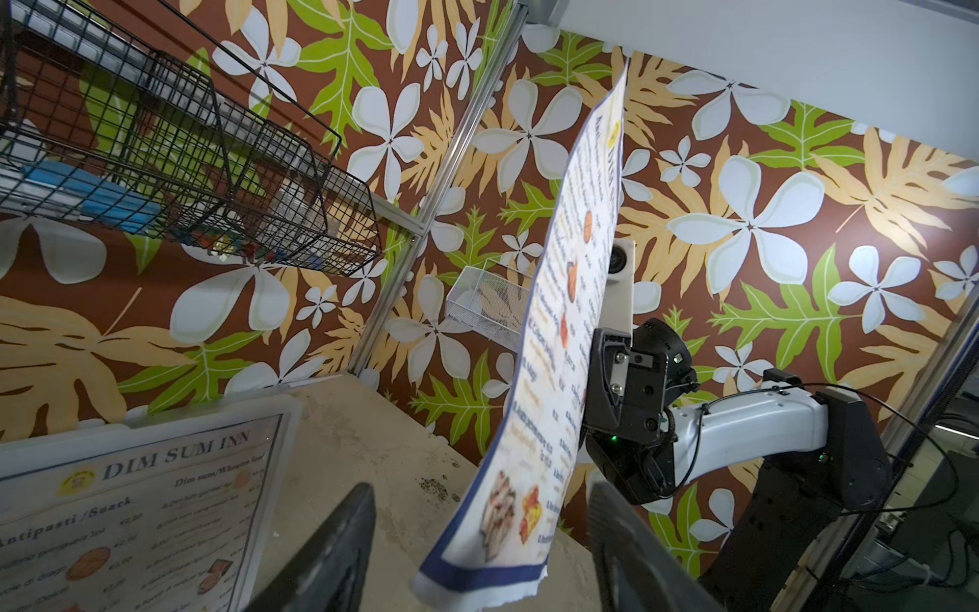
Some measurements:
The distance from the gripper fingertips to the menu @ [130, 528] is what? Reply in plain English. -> 24.0 centimeters.
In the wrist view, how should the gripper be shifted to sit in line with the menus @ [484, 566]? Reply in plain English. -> Roughly 0.1 centimeters to the left and 1.4 centimeters down.
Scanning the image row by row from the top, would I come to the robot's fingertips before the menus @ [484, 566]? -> Yes.
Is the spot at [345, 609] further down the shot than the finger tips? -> Yes.
